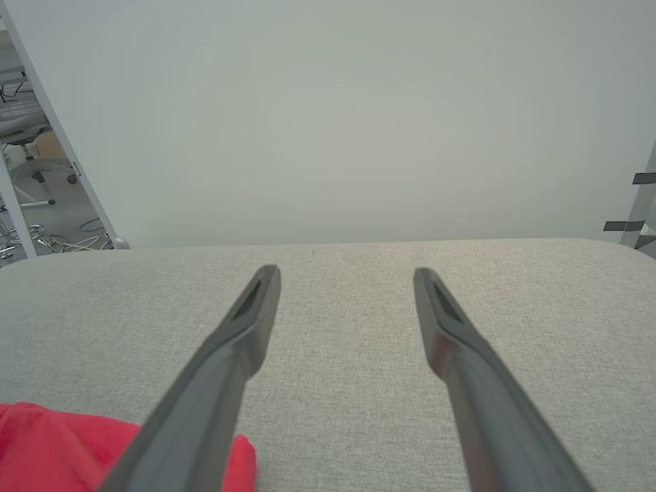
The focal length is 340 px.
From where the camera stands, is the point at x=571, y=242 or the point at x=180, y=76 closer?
The point at x=571, y=242.
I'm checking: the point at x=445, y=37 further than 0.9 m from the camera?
No.
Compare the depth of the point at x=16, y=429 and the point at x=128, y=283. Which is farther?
The point at x=128, y=283.
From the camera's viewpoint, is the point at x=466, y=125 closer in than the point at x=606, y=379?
No.
